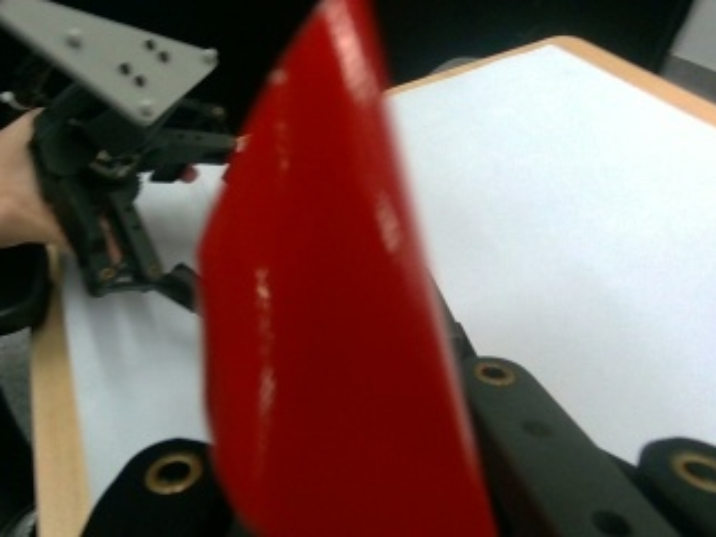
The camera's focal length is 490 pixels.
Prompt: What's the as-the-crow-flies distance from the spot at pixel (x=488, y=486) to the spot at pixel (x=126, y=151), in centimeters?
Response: 23.1 cm.

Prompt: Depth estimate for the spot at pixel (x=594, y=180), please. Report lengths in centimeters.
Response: 36.1 cm.

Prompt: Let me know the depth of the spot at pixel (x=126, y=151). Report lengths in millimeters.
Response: 233 mm.

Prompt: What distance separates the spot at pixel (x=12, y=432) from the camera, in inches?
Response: 16.0 in.

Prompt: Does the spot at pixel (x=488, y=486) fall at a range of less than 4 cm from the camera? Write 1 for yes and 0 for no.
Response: 0

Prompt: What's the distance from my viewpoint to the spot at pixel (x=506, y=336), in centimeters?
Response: 28.0 cm.

